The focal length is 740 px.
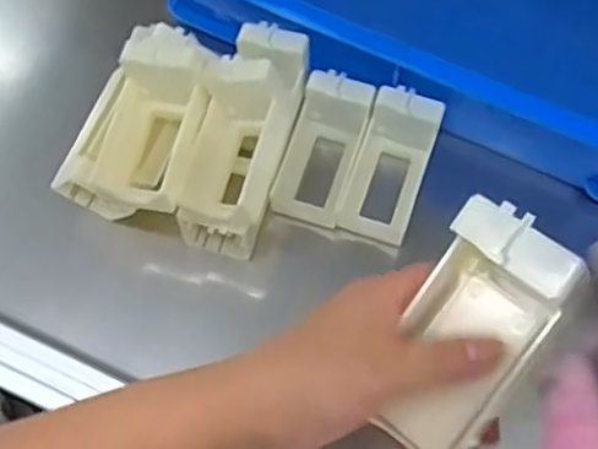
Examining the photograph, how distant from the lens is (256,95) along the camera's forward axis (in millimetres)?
531

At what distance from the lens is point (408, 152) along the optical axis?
56.5 cm

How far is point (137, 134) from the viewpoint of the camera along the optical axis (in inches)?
19.91

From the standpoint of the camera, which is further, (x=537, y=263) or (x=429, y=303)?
(x=429, y=303)

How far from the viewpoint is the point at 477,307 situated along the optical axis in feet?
0.988

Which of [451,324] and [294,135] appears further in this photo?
[294,135]

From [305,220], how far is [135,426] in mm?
280

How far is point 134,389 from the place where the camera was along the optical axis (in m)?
0.305

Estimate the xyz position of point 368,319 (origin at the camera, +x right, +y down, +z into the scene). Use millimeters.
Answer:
(28, 38, 293)

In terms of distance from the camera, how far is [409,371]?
0.942ft

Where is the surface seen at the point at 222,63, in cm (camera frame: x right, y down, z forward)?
(-5.1, -10.7, 49.4)

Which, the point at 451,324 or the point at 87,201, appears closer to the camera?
the point at 451,324

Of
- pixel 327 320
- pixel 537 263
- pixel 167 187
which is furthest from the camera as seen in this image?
pixel 167 187

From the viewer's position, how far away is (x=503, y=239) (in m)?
0.270

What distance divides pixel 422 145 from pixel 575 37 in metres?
0.226

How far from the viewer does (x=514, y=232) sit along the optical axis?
10.57 inches

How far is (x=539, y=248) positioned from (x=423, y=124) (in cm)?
29.7

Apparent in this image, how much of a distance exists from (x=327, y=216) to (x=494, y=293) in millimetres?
257

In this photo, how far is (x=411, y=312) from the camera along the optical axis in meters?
0.297

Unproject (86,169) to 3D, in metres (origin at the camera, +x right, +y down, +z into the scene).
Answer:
(-0.135, -0.035, 0.474)

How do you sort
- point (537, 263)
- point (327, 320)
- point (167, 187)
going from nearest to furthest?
point (537, 263), point (327, 320), point (167, 187)

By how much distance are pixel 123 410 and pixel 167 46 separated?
272 millimetres

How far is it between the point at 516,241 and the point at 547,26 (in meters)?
0.475
